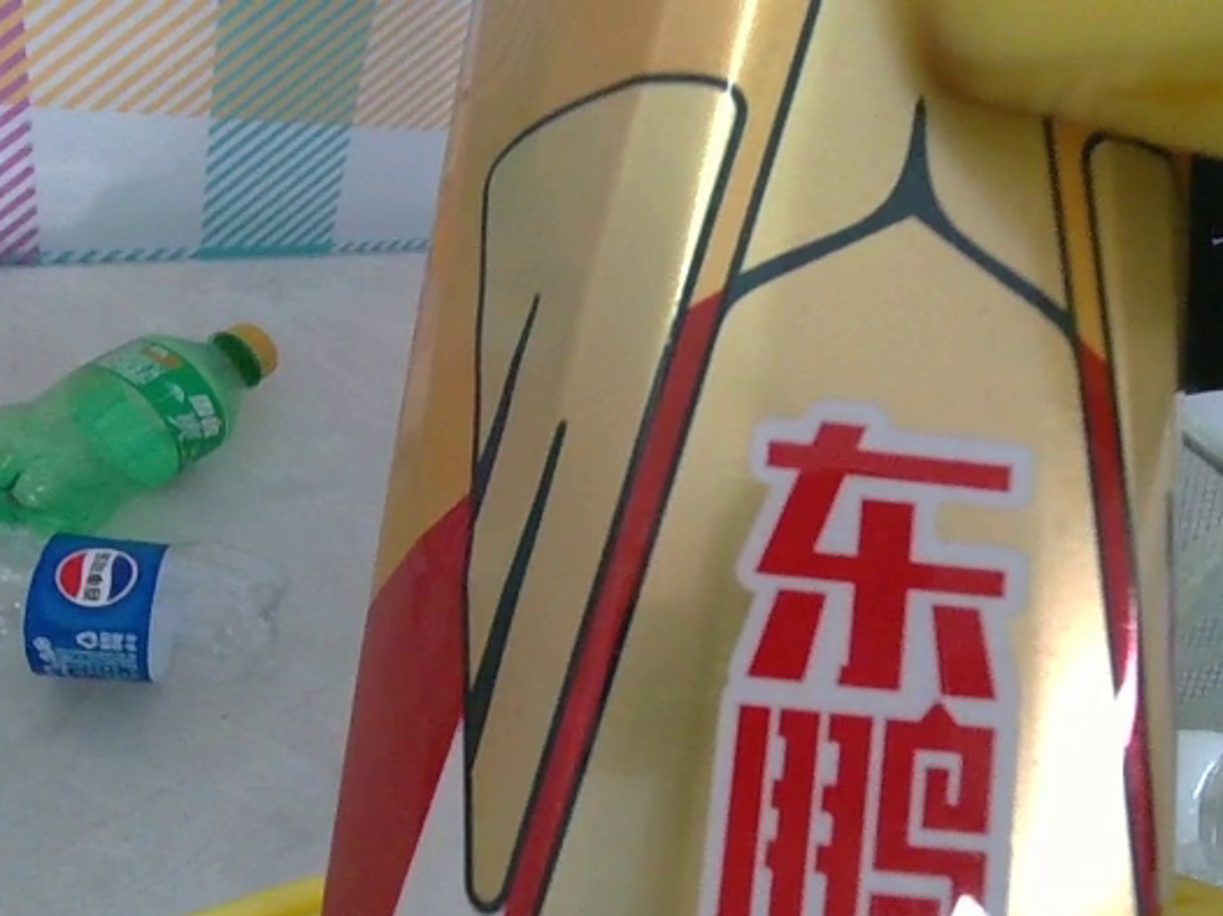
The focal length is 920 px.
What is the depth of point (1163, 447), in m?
0.06
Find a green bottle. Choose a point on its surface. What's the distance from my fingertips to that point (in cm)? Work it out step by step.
Where the fingertips would meet: pixel (708, 906), depth ≈ 9.3 cm
Green bottle: pixel (115, 431), depth ≈ 39.6 cm
Forward = object depth - fingertip depth = 39.6 - 9.3 = 30.3 cm
Right of the fingertips ≈ -25.7 cm
Down from the fingertips ≈ -9.2 cm
Total distance = √(forward² + right² + down²) = √(30.3² + (-25.7)² + (-9.2)²) = 40.8 cm
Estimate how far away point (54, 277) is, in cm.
49.8
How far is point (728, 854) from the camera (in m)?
0.06
